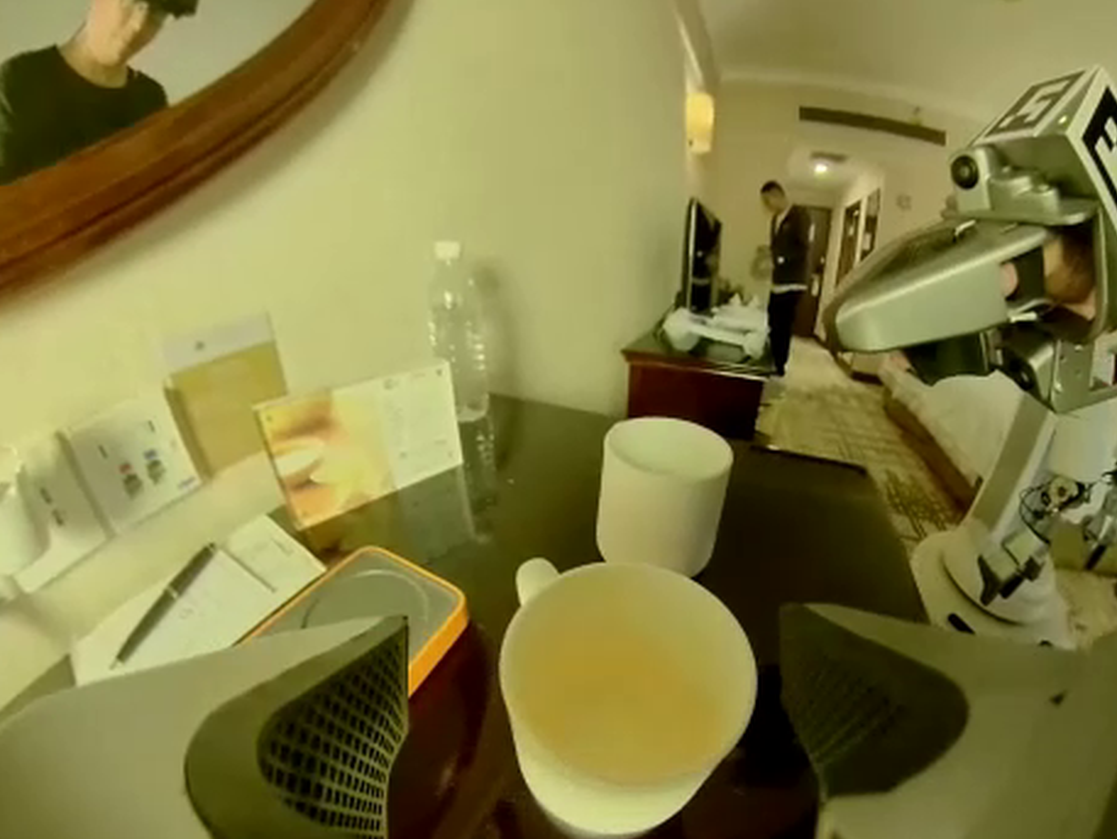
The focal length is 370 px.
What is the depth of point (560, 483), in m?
0.353
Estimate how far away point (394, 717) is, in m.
0.078
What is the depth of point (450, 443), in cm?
36.1
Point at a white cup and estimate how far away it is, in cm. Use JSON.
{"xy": [656, 507], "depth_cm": 20.6}
